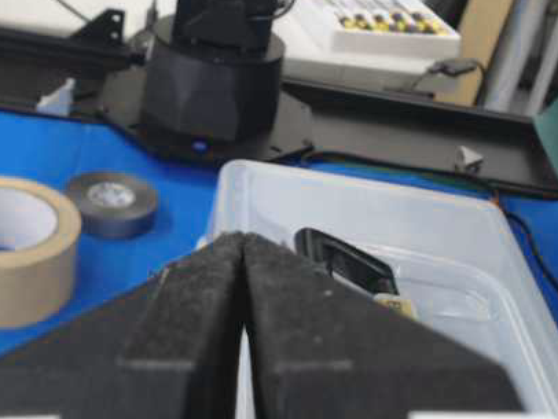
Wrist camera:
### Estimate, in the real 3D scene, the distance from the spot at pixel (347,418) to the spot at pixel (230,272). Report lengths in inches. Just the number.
2.2

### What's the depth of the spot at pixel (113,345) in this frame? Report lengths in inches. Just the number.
3.8

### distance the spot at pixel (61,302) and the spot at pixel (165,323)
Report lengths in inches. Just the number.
19.3

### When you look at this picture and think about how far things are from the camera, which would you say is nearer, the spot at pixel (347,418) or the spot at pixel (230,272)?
spot at pixel (347,418)

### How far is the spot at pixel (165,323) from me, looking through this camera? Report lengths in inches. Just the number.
4.1

